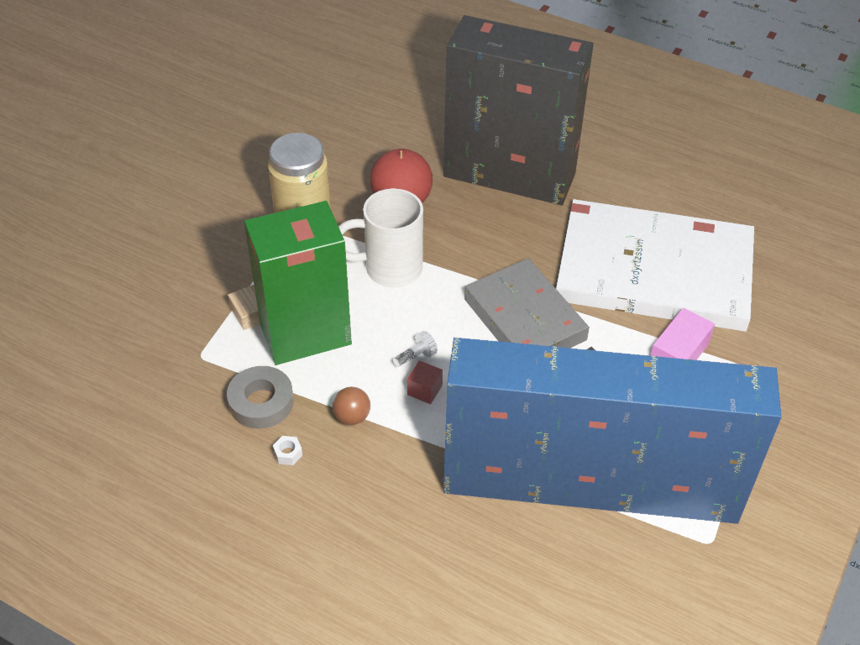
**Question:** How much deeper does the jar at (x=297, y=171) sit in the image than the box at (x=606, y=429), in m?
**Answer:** 0.25 metres

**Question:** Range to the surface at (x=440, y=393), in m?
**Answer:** 1.25 metres

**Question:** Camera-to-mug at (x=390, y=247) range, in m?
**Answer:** 1.29 metres

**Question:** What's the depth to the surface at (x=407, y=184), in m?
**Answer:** 1.38 metres

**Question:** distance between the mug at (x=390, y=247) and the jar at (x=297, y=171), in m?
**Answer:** 0.13 metres

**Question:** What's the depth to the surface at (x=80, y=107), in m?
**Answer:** 1.55 metres

